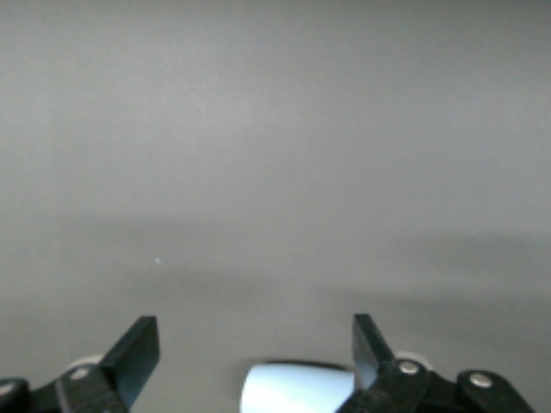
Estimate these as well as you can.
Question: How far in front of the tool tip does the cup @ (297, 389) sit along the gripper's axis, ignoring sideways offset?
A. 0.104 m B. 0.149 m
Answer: B

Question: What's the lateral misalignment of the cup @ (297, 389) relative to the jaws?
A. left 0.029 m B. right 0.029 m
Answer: B

